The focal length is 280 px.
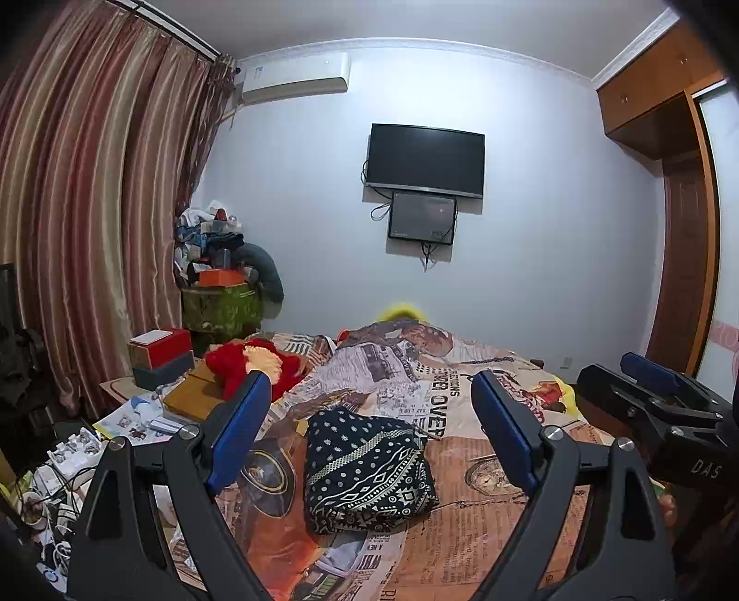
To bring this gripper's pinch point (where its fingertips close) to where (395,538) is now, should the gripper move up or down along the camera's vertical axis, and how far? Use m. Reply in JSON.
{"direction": "down", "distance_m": 0.315}

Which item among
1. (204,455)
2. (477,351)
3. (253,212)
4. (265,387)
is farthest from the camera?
(253,212)

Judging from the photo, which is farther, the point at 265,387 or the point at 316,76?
the point at 316,76

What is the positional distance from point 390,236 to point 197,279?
48.35 inches

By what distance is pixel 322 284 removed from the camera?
1.90m

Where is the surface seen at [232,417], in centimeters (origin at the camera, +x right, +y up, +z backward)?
(-4.7, -4.0, -8.3)

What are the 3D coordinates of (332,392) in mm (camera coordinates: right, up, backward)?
(-100, -243, -701)

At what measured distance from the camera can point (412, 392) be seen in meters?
0.70

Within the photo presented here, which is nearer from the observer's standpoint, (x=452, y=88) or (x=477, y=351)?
(x=477, y=351)

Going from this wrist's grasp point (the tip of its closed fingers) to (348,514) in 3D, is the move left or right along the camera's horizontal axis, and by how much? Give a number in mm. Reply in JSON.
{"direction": "left", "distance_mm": 32}

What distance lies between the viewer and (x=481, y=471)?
1.421ft

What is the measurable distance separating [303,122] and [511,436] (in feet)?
7.13

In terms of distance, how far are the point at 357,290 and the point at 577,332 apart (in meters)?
1.65

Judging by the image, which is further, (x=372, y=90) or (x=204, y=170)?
(x=204, y=170)

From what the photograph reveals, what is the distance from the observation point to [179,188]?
1.63 metres

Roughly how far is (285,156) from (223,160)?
1.901 feet

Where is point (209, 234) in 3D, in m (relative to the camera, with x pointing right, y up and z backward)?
(-1.066, 0.426, -1.629)

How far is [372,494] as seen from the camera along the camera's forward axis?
1.109ft

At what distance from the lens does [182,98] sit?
1.32 metres

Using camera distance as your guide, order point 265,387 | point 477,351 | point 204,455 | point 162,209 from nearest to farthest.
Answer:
point 204,455 → point 265,387 → point 477,351 → point 162,209

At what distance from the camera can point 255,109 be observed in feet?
5.75

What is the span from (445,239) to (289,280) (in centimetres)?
107.6

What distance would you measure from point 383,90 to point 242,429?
7.026 feet

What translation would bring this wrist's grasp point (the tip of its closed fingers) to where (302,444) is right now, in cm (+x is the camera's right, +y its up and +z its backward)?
(-12.6, -23.3, -33.4)

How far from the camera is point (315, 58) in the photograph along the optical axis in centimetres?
147.7

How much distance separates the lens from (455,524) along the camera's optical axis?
28.4 centimetres

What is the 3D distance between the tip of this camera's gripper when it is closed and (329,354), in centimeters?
116.1
